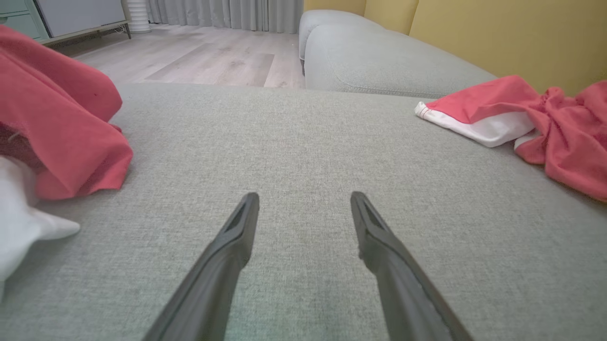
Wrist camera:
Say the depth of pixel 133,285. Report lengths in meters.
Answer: 0.117 meters or so.
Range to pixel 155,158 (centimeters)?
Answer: It's 19.1 centimeters away.
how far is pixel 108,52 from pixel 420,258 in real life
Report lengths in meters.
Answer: It comes to 2.589 meters.
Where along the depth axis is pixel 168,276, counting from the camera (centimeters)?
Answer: It's 12.2 centimeters away.
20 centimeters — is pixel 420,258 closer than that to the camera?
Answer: yes
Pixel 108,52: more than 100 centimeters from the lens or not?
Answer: yes
